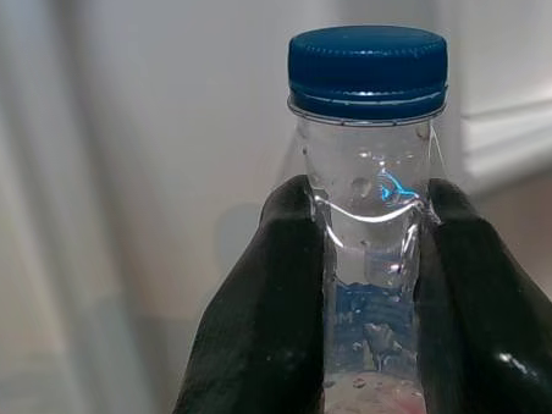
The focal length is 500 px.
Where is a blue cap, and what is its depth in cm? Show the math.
Pixel: (369, 70)
Opposite edges: (288, 74), (447, 74)
Size in the image = 447 − 288 = 159 px
Real size ≈ 2.6 cm
Distance from the camera = focal length × real size ÷ size in the image = 500 × 2.6 ÷ 159 = 8.2 cm
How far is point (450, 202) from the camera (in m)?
0.082
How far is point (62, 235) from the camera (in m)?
0.163
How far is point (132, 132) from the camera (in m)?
0.181
